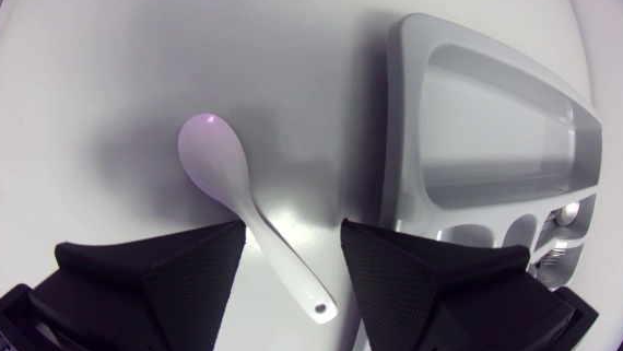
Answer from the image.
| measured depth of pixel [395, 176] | 9 centimetres |
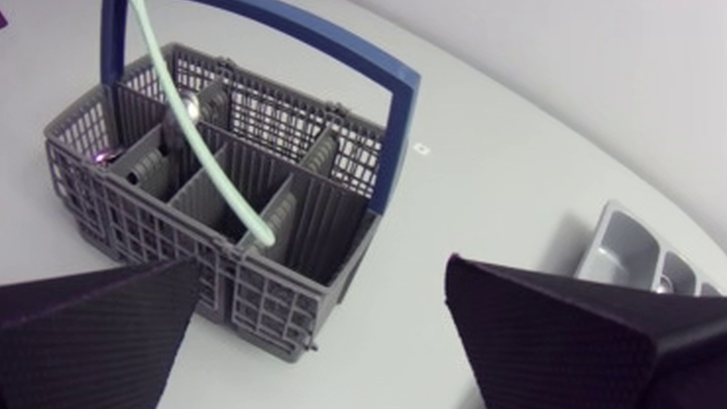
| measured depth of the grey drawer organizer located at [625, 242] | 45 centimetres |
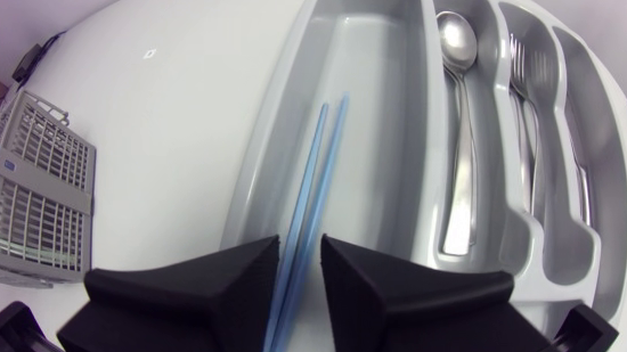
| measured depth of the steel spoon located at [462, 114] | 16 centimetres |
